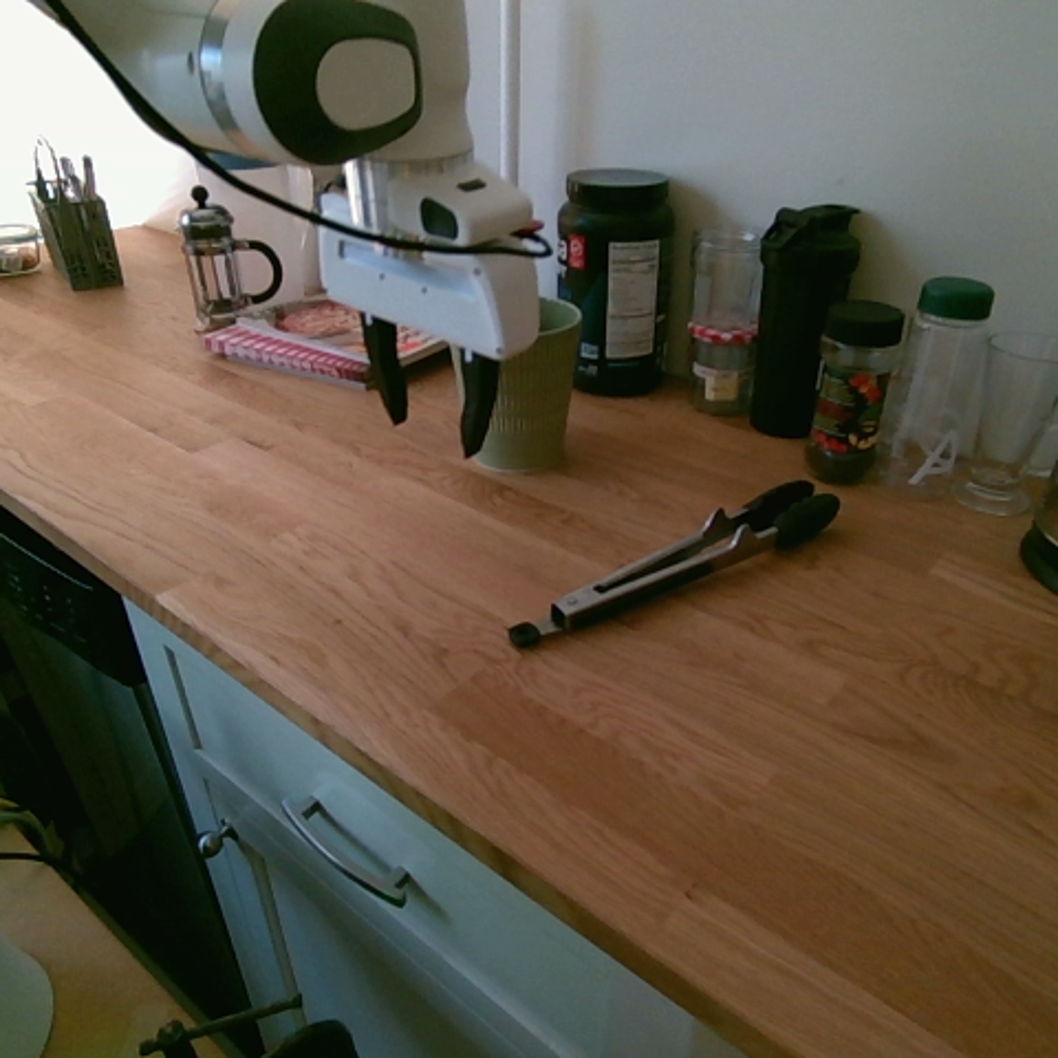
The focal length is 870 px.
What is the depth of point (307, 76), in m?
0.455
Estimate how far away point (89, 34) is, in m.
0.483
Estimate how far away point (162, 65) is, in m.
0.494
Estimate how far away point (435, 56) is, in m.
0.528
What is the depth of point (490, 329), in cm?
58.8
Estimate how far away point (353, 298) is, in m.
0.671
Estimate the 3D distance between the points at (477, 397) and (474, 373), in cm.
2.3
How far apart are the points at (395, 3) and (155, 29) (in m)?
0.137
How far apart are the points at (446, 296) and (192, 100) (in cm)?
18.9
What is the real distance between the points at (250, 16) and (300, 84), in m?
0.042
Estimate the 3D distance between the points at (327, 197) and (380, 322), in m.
0.101
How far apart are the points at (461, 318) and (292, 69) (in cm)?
19.1
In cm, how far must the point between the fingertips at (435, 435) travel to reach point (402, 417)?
4.0
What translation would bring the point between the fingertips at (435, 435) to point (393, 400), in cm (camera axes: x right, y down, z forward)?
-3.5, -3.0, 0.5
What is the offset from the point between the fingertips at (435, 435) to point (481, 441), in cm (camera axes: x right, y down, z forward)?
4.0, 0.8, -2.7
